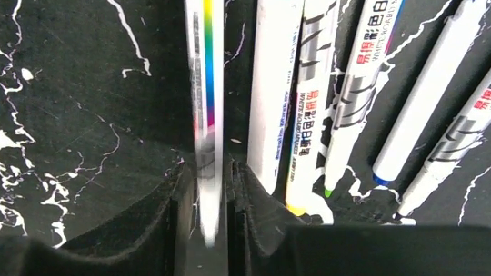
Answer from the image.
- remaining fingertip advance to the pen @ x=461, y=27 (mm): 14
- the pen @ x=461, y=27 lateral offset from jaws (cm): 7.8 right
